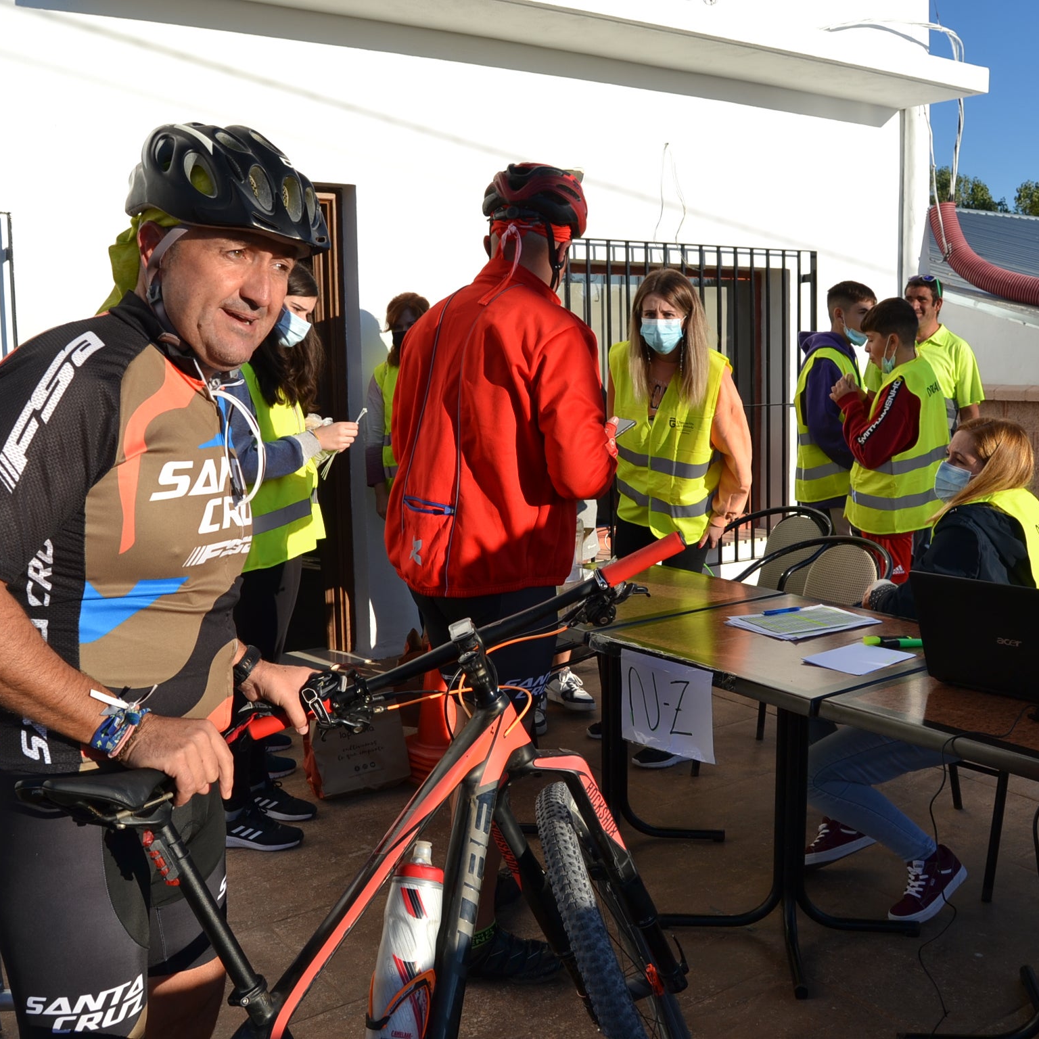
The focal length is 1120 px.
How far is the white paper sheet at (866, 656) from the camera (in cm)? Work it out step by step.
Edges: (803, 659), (916, 655)
Actual size parallel to the image plane ≈ 29.9 cm
Size in pixels = √((916 − 803)² + (659 − 655)²) = 113 px
Distance from the camera = focal length × actual size ÷ size in pixels = 1120 × 29.9 ÷ 113 = 296.4 cm
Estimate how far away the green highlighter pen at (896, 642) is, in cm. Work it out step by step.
Edges: (863, 642), (923, 643)
Actual size parallel to the image plane ≈ 16.7 cm
Size in pixels = √((923 − 863)² + (643 − 642)²) = 60 px
Distance from the camera = focal length × actual size ÷ size in pixels = 1120 × 16.7 ÷ 60 = 311.7 cm
